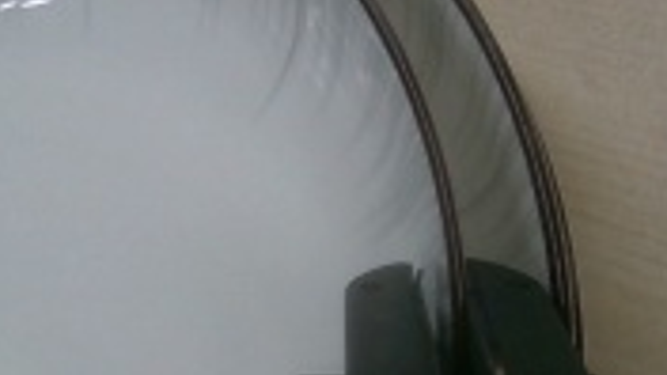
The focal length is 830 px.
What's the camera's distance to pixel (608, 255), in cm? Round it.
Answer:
13 centimetres
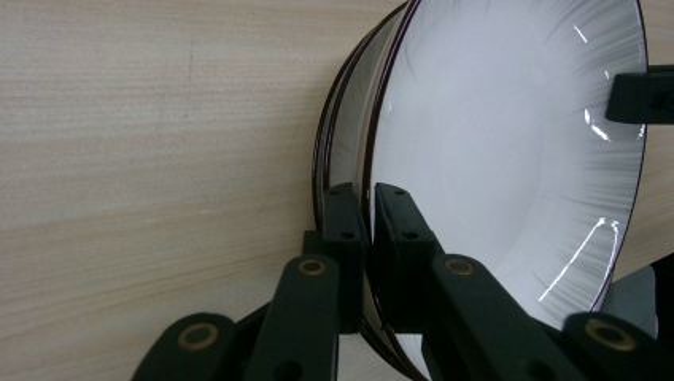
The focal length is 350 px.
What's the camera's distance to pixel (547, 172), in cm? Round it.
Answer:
19 centimetres
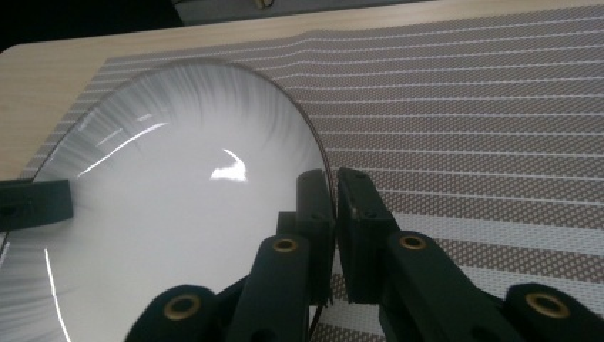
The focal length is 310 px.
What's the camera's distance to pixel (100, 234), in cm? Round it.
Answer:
18 centimetres
